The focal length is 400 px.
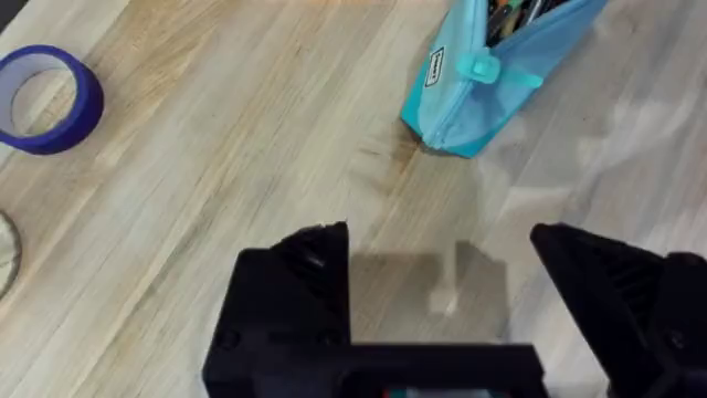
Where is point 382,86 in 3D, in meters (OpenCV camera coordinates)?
(0.030, -0.109, 0.378)

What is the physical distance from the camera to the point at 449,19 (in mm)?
338

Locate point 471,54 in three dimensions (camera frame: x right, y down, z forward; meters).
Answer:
(0.083, -0.102, 0.277)

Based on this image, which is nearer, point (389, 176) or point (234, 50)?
point (389, 176)

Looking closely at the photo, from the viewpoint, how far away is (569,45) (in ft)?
1.07

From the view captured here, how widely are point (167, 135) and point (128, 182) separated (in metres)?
0.06

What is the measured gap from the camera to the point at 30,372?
1.096ft

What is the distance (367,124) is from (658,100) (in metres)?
0.27

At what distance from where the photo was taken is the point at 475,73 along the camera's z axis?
0.898 ft

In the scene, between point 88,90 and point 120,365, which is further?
point 88,90

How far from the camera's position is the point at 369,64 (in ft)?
1.25

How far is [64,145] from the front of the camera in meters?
0.36

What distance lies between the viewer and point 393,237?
0.35 meters

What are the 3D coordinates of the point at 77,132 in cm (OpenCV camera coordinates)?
(-24.3, -6.3, 35.9)

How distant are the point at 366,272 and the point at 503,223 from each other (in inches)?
5.01

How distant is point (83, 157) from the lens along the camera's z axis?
368 mm

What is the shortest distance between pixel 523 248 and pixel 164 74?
14.41 inches

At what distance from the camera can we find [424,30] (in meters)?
0.39

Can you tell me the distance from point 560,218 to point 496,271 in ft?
0.24

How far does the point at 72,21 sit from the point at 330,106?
27.0 centimetres
